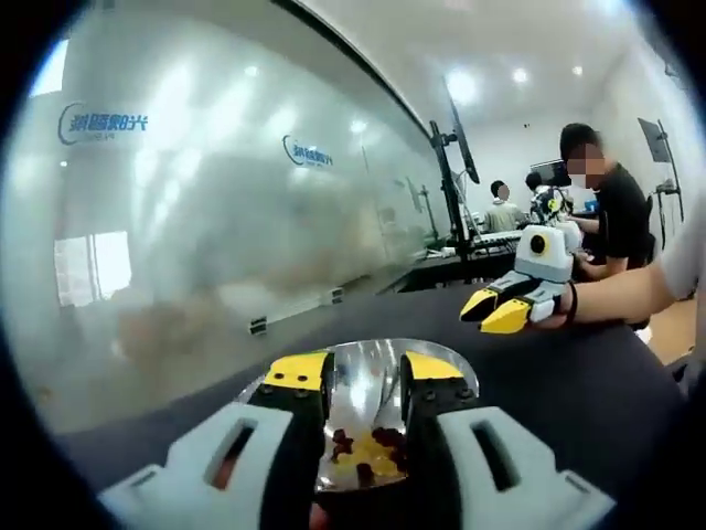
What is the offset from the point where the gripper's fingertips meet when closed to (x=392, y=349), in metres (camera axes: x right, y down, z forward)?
(0.039, 0.053, 0.123)

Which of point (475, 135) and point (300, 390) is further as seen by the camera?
point (475, 135)

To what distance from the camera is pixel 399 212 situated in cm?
142.0

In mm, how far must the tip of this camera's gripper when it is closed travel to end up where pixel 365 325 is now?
471

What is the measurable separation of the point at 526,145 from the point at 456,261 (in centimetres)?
290.3

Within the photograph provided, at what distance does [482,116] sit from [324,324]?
11.680 ft

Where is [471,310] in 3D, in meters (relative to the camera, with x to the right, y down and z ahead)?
(0.113, 0.054, 0.213)

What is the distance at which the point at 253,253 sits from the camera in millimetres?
559

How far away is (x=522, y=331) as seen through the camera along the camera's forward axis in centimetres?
32.4

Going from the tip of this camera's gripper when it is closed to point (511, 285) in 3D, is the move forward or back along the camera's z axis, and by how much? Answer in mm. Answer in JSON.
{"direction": "forward", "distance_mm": 114}

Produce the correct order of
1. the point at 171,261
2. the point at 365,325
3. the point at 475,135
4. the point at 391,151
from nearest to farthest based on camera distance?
the point at 171,261 < the point at 365,325 < the point at 391,151 < the point at 475,135

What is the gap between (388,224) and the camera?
1.269 meters

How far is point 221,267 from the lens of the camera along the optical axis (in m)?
0.475

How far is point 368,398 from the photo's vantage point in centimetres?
21.6

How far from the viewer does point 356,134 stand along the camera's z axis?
1.092 metres

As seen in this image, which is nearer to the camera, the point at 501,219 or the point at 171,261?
the point at 171,261

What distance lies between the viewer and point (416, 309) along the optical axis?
2.043 ft

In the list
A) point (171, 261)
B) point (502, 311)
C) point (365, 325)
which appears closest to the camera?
point (502, 311)

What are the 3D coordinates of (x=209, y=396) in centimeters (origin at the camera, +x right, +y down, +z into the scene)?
(-27.4, 25.3, 29.9)

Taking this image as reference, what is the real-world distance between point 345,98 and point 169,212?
3.492ft

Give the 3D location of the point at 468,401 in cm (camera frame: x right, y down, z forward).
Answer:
(3.8, 5.1, 6.5)

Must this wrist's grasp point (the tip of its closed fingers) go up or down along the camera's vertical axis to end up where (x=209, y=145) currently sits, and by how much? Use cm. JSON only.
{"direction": "up", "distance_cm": 32.5}

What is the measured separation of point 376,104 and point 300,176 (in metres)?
1.084

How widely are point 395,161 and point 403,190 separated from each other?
0.679 feet

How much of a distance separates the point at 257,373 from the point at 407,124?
2247 mm

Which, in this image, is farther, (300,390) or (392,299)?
(392,299)

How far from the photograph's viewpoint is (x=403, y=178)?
1.561 metres
